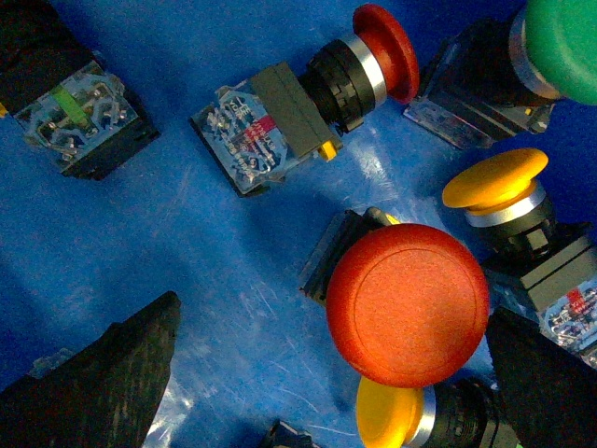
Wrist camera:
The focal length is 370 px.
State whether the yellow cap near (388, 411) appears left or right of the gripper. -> Right.
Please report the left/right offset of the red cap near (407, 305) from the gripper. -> Right 15 millimeters.
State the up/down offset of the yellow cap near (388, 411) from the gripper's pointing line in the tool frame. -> Down 52 millimeters.
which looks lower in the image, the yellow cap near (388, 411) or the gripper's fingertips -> The yellow cap near (388, 411).
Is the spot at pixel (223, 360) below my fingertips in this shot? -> Yes.
